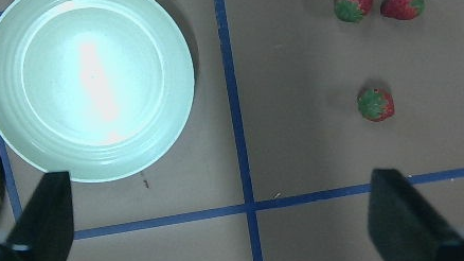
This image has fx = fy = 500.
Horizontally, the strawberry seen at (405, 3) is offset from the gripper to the right.
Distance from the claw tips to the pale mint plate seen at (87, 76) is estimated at 33.3cm.
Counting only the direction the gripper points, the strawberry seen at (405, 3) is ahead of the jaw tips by 29.8cm.
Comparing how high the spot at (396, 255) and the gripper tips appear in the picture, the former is lower.
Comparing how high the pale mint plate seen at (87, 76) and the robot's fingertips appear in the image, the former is higher.
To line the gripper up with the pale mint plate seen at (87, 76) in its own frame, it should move 11.1cm left and 4.3cm down.
